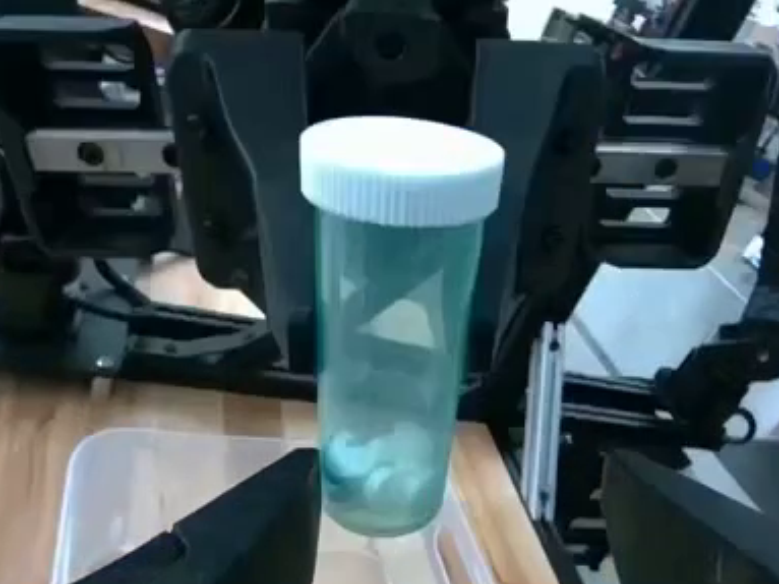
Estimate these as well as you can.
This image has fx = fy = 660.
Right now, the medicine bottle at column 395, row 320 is 3 centimetres from the gripper tips.
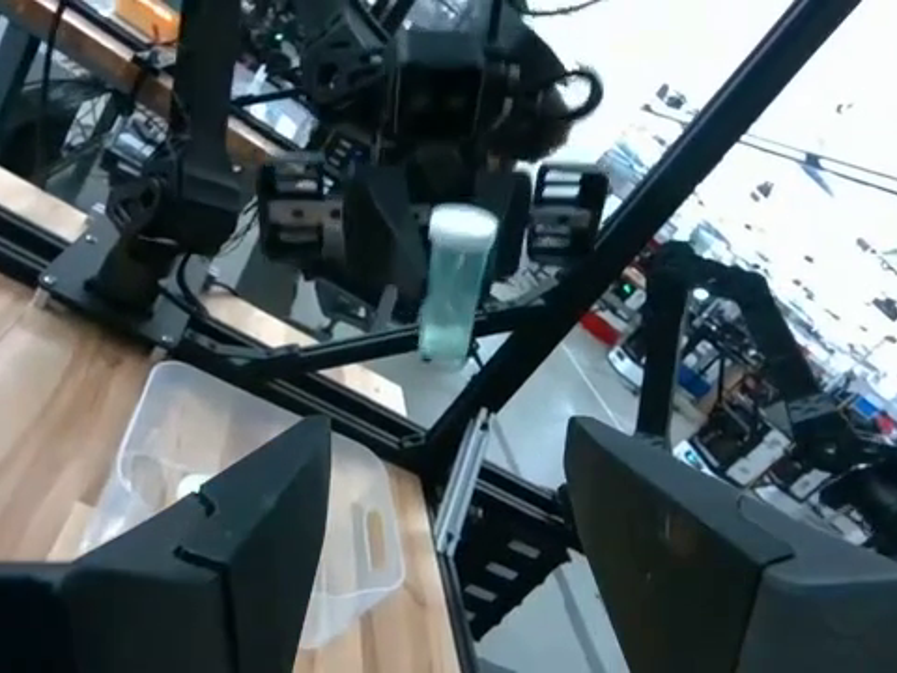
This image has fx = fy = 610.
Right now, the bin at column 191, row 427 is 43 centimetres from the gripper tips.
